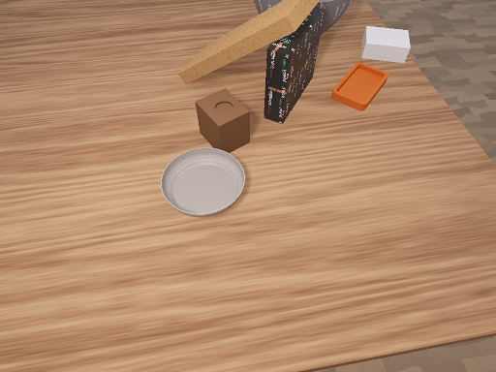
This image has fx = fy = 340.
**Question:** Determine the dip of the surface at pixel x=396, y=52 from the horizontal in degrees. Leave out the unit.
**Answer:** 90

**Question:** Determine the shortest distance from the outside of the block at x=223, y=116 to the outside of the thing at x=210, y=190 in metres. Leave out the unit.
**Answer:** 0.011

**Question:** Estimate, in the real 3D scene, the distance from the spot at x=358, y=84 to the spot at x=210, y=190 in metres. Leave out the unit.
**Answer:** 0.339

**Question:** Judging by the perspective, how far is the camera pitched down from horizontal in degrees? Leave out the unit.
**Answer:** 54

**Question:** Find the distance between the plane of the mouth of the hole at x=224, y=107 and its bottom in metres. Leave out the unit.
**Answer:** 0.003

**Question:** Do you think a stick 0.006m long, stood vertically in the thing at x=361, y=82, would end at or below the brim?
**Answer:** Yes

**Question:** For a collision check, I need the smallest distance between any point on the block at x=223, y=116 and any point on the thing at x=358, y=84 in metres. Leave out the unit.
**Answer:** 0.177

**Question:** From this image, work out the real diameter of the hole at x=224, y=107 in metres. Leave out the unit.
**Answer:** 0.026

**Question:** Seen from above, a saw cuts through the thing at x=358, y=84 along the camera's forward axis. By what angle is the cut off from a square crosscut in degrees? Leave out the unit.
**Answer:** 54

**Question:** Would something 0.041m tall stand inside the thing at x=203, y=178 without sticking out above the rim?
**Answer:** No

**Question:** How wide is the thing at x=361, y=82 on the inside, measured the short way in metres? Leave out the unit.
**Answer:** 0.051

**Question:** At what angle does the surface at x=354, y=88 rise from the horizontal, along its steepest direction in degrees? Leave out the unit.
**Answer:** 0

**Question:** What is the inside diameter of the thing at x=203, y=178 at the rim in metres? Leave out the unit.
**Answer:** 0.109

